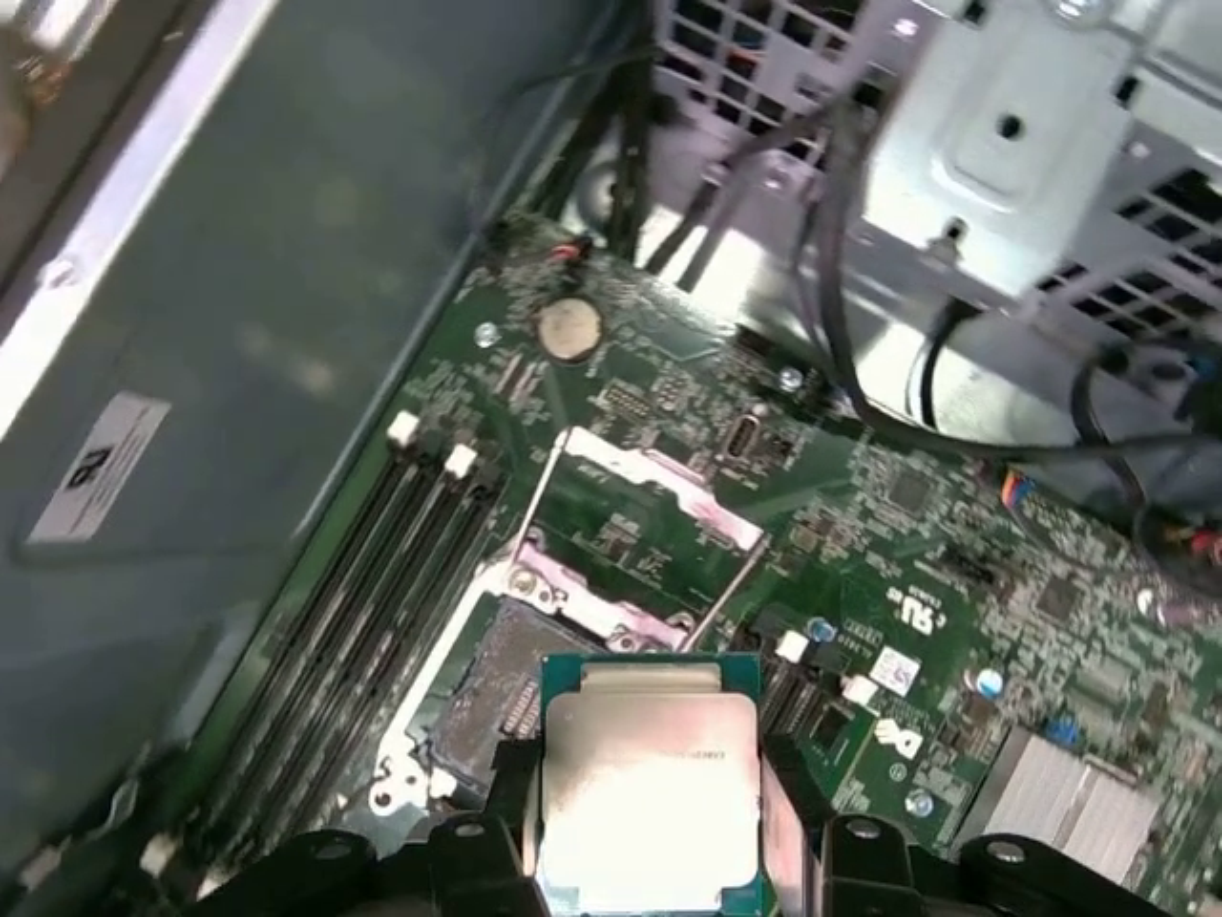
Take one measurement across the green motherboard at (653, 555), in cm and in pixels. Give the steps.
Real size: about 27.5 cm
Endpoints: (312, 539), (1157, 581)
Size in pixels = sqrt((1157 - 312)^2 + (581 - 539)^2) = 846 px
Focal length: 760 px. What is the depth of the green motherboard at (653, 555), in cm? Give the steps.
Depth = focal length * real size / size in pixels = 760 * 27.5 / 846 = 24.7 cm
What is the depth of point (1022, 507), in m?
0.245
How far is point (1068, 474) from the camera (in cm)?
25.8
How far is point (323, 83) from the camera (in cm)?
13.7
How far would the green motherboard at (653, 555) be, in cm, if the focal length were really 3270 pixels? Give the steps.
Depth = focal length * real size / size in pixels = 3270 * 27.5 / 846 = 106.3 cm
